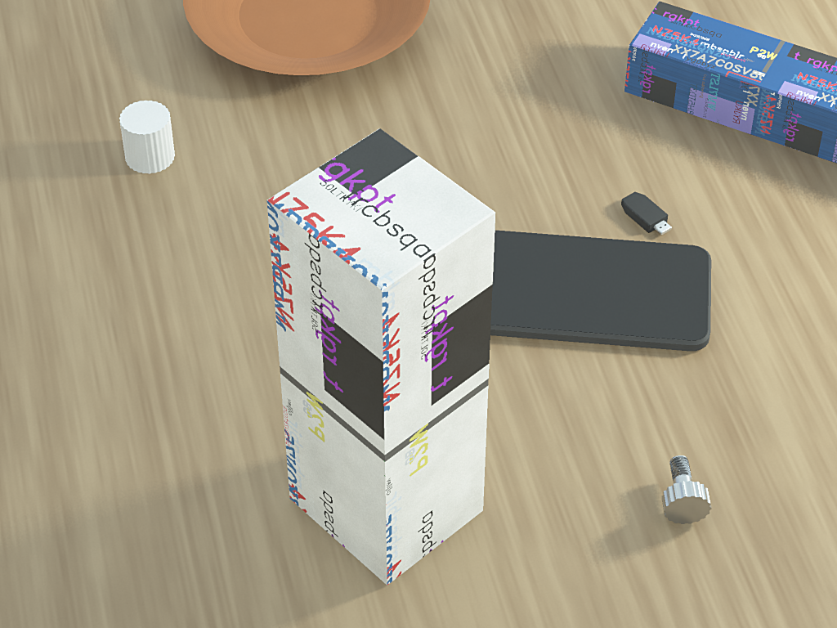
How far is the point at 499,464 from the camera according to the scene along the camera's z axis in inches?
41.36

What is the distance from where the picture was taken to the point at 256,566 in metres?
1.007

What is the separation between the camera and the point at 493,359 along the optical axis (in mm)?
1099

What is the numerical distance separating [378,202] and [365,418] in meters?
0.105

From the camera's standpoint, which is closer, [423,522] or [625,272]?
[423,522]

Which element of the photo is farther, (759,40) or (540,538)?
(759,40)

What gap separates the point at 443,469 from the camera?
0.972m

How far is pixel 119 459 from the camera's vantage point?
3.452 feet

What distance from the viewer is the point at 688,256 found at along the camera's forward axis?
1139 mm

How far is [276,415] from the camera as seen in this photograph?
1.072 metres

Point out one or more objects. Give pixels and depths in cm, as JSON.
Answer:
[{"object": "box", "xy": [383, 349], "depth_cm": 86.7}, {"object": "phone", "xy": [601, 291], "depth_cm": 112.1}]

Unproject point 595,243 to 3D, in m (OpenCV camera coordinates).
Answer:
(0.101, -0.040, 1.146)

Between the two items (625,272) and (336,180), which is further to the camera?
(625,272)

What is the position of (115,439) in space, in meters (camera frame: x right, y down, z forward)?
(-0.159, 0.066, 1.061)

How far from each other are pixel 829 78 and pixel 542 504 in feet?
1.108

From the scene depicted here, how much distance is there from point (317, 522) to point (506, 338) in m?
0.160

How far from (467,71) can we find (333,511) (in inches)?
14.36

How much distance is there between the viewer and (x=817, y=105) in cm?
117.9
